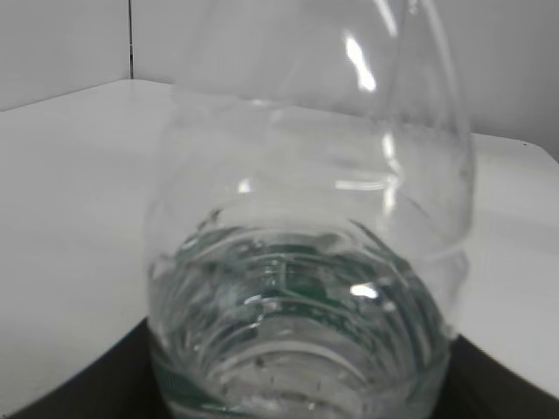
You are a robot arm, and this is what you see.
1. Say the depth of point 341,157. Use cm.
About 41.1cm from the camera.
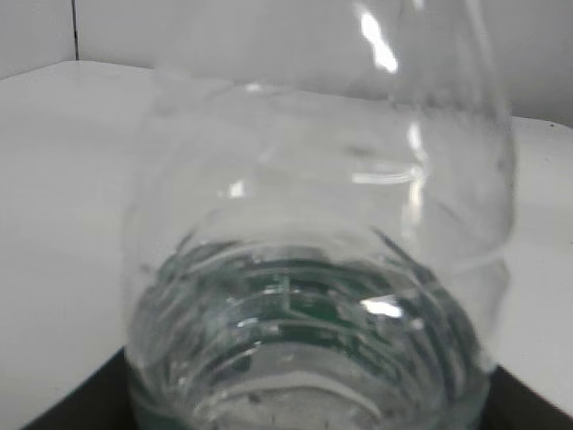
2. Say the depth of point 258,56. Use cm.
About 49.8cm from the camera.
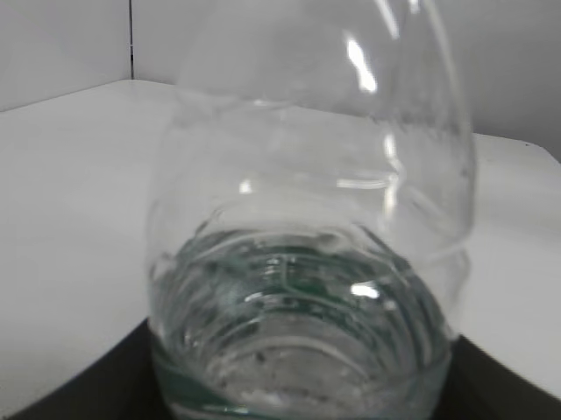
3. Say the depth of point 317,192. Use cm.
About 34.1cm from the camera.
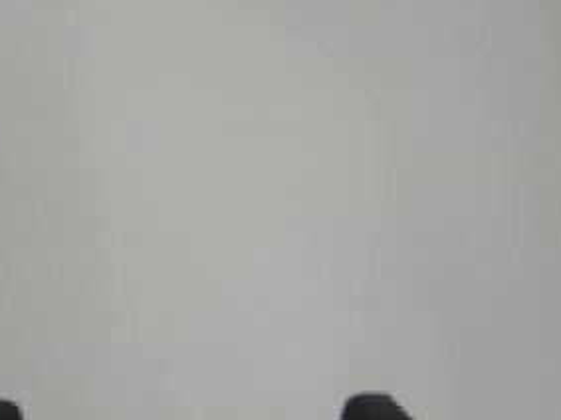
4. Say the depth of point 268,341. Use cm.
About 42.7cm from the camera.
